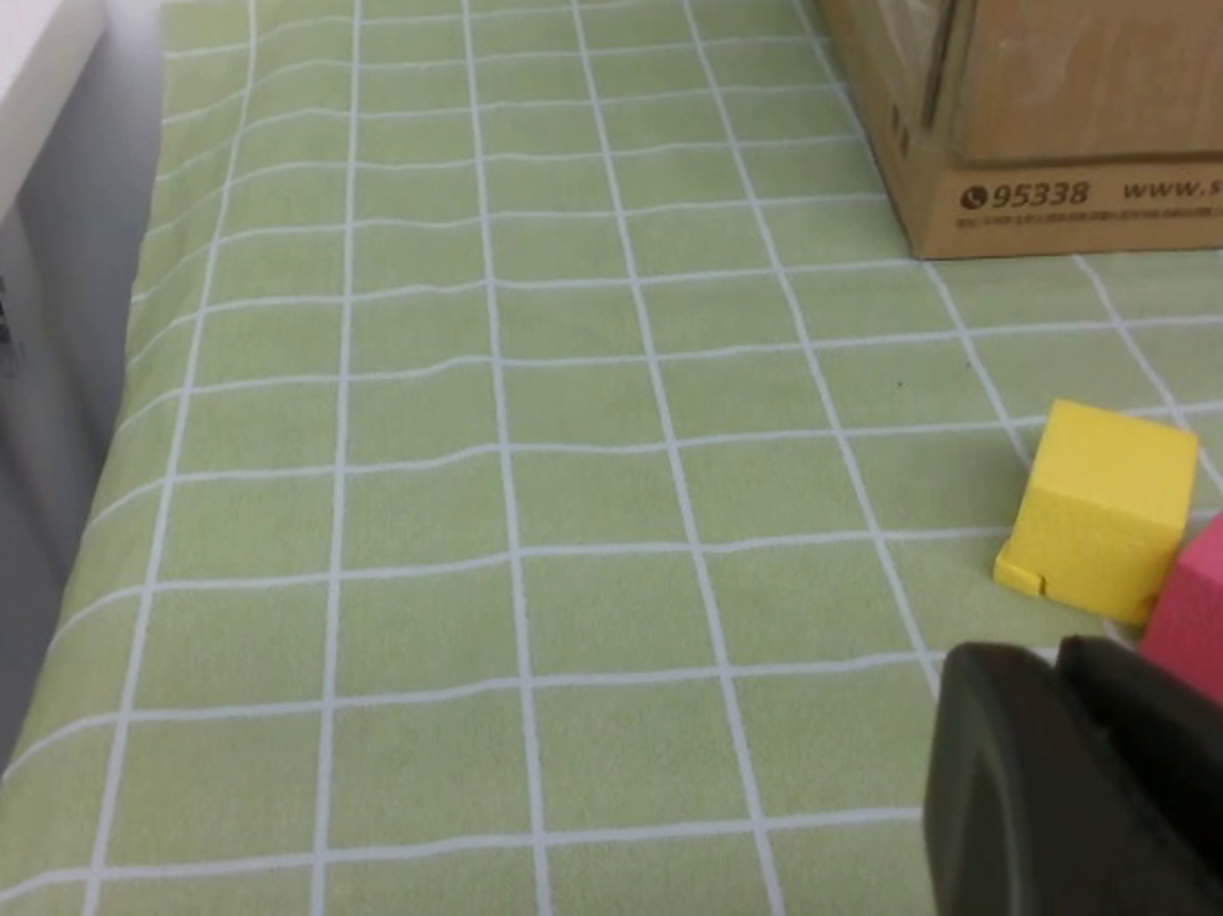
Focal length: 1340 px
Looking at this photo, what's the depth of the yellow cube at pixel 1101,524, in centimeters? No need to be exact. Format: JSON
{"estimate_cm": 33}
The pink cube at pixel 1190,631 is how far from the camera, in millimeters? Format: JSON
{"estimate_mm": 316}
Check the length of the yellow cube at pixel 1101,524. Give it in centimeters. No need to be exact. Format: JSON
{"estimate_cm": 5}
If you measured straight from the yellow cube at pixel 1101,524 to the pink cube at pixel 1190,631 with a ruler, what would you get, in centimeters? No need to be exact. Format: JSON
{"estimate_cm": 3}
